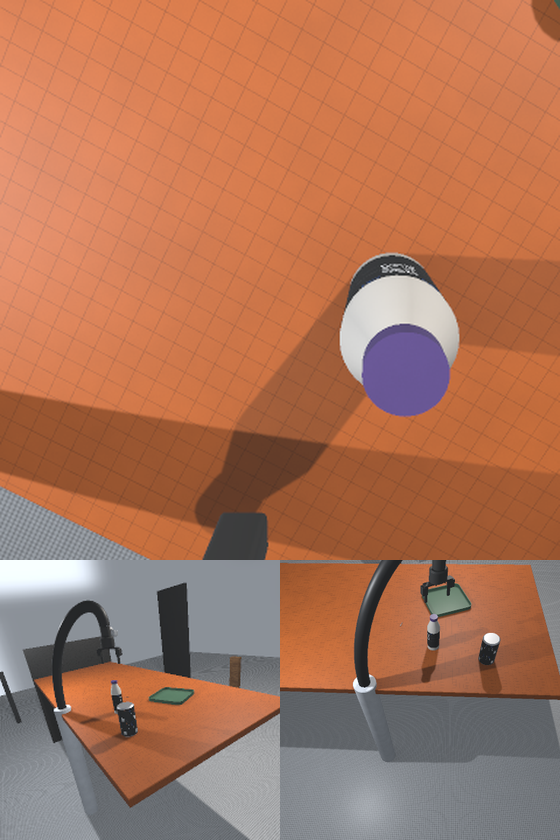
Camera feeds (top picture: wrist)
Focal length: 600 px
- L/R offset from the gripper to the bottle (metres): 0.007 left
- wrist cam up-down from the gripper axis to the bottle (metres): 0.015 up
